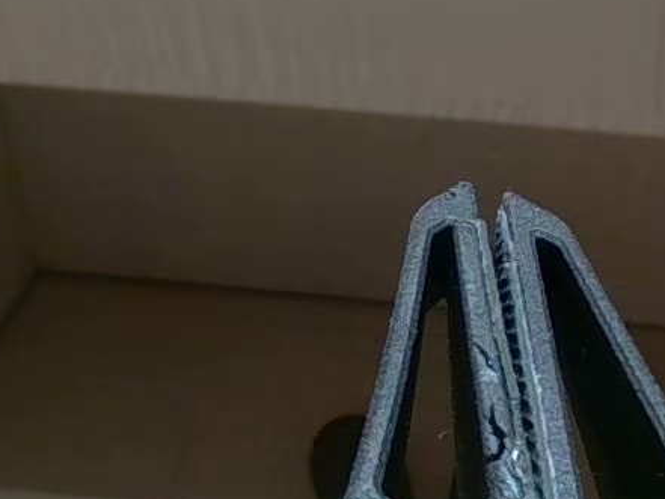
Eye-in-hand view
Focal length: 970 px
**What depth would a depth sensor at the camera report for the surface at [38, 267]? I need it in centimetres. Just the number.**
144

**What's the depth of the surface at [145, 118] in this frame? I need it in centimetres. Just the number.**
127

**which one closer to camera, the surface at [36, 213] or the surface at [504, 0]?**
surface at [504, 0]

**The surface at [106, 124] closer than 70 centimeters to the lens? Write 1 for yes and 0 for no.**
0

**Give the depth of the surface at [308, 175] relative to the camera. I need it in centimetres. Just the number.**
128

